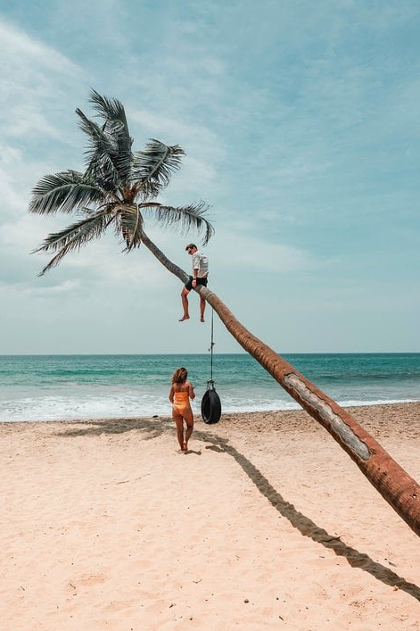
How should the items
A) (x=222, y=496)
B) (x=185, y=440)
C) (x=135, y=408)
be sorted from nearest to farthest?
1. (x=222, y=496)
2. (x=185, y=440)
3. (x=135, y=408)

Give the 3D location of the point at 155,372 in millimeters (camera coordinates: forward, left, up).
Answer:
(49850, 6188, -6584)

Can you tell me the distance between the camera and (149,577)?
441 centimetres

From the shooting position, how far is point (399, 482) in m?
4.15

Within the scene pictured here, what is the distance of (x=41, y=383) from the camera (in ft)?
113

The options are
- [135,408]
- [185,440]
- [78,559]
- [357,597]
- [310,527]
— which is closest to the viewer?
[357,597]

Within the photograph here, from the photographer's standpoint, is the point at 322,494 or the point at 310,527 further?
the point at 322,494

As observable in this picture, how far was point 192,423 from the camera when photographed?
9.41m

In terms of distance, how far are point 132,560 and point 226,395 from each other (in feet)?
71.9

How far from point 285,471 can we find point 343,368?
183 ft

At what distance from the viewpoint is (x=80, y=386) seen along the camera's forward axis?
3213 centimetres

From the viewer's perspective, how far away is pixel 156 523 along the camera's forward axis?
5.87 metres

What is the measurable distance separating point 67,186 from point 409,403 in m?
16.8

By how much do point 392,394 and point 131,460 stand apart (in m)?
23.0

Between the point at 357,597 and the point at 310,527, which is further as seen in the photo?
the point at 310,527

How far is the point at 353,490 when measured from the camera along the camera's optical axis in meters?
7.35

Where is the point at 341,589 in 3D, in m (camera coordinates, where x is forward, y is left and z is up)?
(4.12, -1.27, -2.66)

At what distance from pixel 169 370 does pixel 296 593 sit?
5139cm

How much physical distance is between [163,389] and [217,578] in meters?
26.2

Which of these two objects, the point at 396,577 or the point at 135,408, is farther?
the point at 135,408

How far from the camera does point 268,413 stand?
58.3 ft

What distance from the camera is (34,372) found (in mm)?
47460

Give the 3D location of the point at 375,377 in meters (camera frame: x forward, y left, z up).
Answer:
(43.59, -16.42, -6.19)
